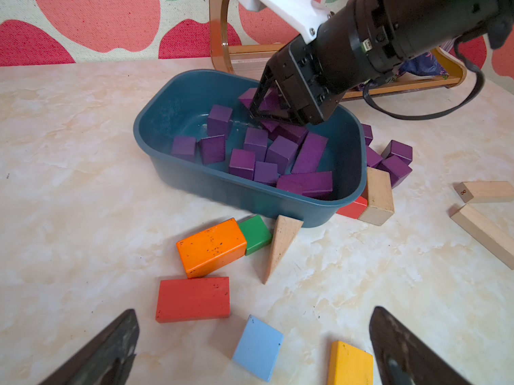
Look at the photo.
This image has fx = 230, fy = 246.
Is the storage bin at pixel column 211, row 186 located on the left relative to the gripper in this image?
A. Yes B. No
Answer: A
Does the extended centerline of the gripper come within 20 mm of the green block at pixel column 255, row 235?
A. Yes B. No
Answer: B
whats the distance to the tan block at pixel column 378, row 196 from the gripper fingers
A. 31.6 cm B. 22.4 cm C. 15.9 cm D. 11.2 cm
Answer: B
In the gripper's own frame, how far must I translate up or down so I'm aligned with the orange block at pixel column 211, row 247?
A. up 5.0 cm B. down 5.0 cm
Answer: B
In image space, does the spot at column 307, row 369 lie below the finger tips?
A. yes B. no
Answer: A
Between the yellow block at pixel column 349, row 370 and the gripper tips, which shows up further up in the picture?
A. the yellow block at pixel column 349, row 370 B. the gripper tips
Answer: B
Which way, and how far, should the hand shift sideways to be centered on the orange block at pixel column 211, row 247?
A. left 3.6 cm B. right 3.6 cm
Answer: A
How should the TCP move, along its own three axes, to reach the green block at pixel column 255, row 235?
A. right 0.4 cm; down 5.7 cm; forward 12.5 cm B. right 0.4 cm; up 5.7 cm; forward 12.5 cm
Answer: A
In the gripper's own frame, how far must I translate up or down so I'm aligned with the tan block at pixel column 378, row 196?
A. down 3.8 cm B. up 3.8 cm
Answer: A
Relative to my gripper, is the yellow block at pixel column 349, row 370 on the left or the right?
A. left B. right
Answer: B
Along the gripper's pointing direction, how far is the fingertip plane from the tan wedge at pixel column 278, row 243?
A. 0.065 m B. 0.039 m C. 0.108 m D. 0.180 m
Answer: C
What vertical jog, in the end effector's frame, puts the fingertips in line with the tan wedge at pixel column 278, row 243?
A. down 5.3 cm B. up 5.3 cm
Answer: A
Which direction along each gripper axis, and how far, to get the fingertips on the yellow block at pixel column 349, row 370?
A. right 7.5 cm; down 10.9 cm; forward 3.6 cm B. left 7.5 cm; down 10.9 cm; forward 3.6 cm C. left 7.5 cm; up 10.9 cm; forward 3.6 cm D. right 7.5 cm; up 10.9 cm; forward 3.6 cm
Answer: A
